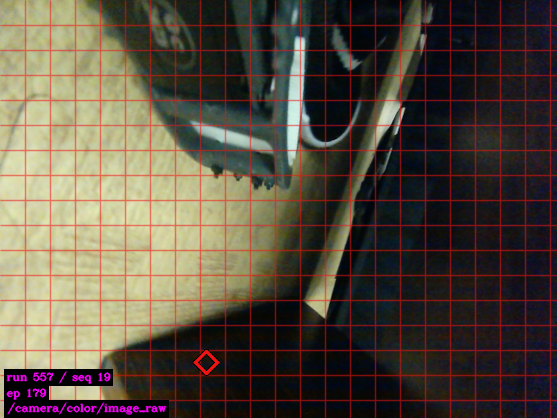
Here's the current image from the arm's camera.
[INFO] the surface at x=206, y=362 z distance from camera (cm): 9.6
